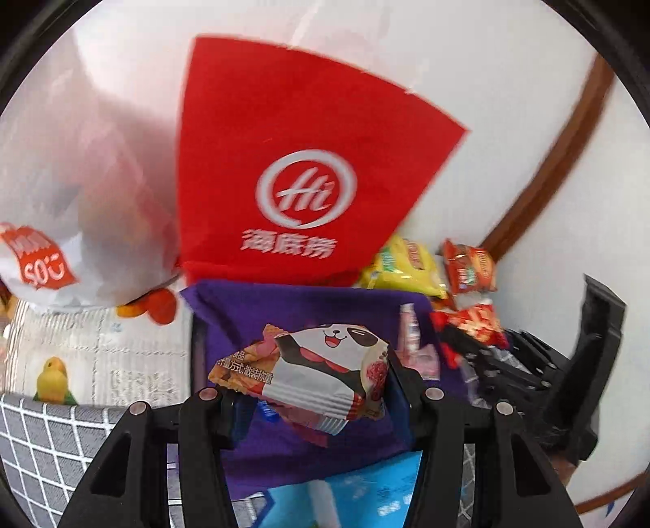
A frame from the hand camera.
The spot at (362, 92) is at a depth of 5.5 inches.
The spot at (301, 283) is farther from the camera than the spot at (443, 317) by 4.2 inches.
The range offset of the spot at (514, 239) beyond the spot at (122, 258) is 13.3 inches.
Between the spot at (492, 197) and the spot at (362, 92), the distance is 19.5 inches.
Of the spot at (279, 219) and the spot at (492, 197), the one in front from the camera's view is the spot at (279, 219).
Measured in 3D, the distance from the spot at (301, 283) to the spot at (122, 258) is 8.3 inches.
